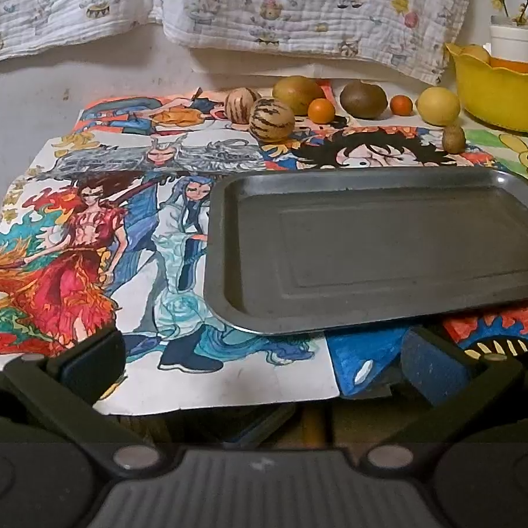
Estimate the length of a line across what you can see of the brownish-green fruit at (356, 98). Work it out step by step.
Physical size: about 6.6 cm
Edges: (340, 95), (387, 106)
Apparent size = sqrt((387 - 340)^2 + (106 - 95)^2) = 48 px
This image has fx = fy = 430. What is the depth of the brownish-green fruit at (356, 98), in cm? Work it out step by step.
Depth = focal length * physical size / apparent size = 430 * 6.6 / 48 = 59.1 cm
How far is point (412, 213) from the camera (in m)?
0.35
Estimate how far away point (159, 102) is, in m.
0.61
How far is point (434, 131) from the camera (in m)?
0.54
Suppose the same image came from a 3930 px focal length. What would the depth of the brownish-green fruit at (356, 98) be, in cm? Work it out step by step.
Depth = focal length * physical size / apparent size = 3930 * 6.6 / 48 = 540.4 cm
